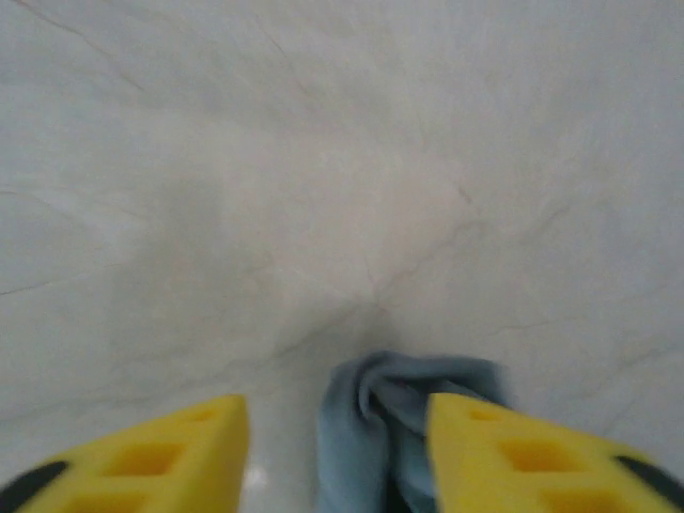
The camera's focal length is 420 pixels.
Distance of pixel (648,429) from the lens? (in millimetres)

270 mm

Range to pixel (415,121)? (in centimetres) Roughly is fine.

19 cm

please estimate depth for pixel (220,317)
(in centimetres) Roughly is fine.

17 cm

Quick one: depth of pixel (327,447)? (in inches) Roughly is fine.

7 in

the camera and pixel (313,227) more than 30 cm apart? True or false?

false

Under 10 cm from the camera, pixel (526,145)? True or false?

false

